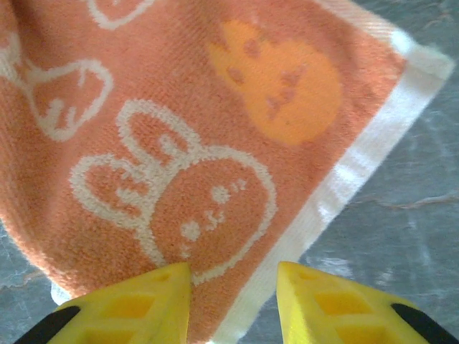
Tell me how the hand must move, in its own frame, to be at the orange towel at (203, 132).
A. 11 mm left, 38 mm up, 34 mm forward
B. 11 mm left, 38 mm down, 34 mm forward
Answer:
A.
